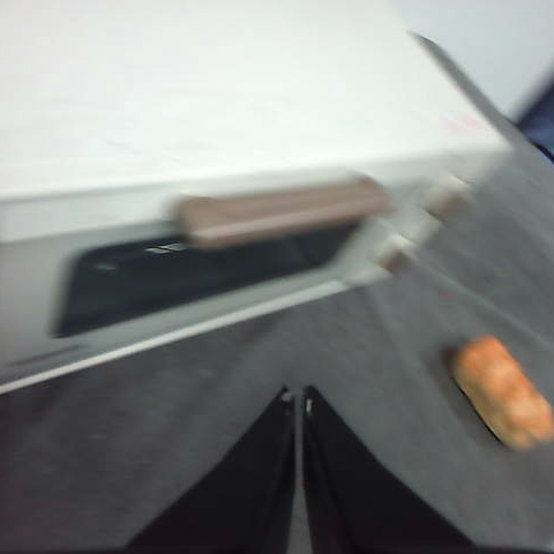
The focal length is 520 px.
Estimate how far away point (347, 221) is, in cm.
29.8
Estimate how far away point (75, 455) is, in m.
0.340
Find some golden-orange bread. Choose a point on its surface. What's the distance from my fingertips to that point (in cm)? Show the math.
Where the fingertips would meet: pixel (303, 403), depth: about 12.3 cm
Golden-orange bread: pixel (503, 390), depth: about 48.3 cm
Ahead = object depth - fingertip depth = 48.3 - 12.3 = 36.0 cm
Right of the fingertips: about 18.6 cm
Down from the fingertips: about 7.4 cm
Total distance = sqrt(ahead^2 + right^2 + down^2) = sqrt(36.0^2 + 18.6^2 + 7.4^2) = 41.2 cm
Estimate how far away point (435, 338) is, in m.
0.548
